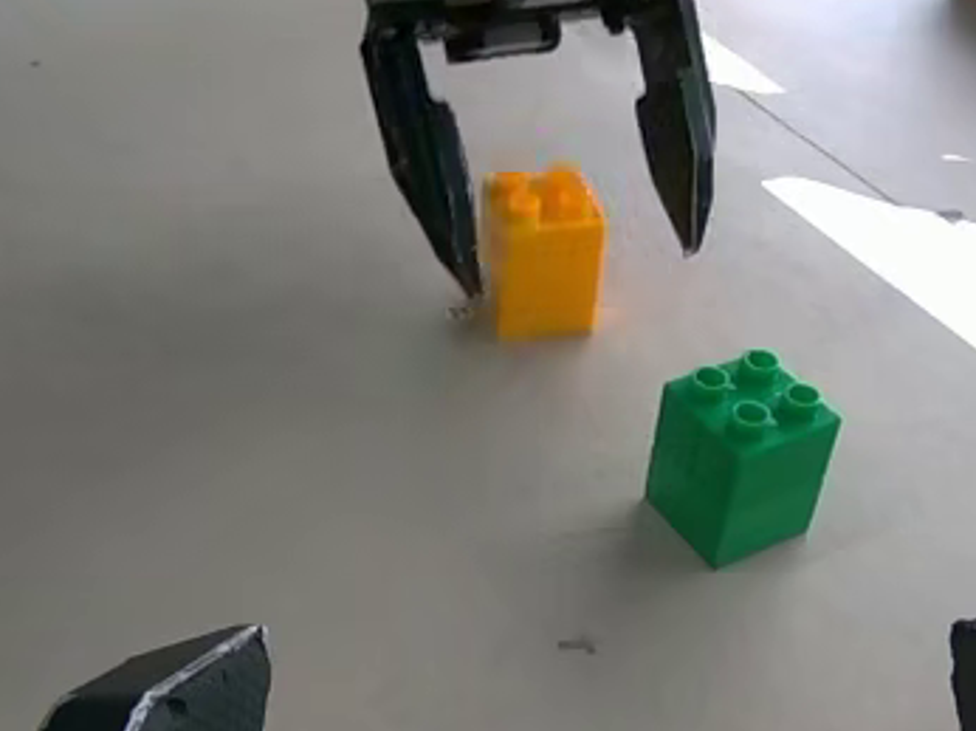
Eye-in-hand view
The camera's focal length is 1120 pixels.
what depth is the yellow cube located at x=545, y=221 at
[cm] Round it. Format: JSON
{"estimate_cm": 32}

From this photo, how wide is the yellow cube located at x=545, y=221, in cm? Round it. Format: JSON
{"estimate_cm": 3}

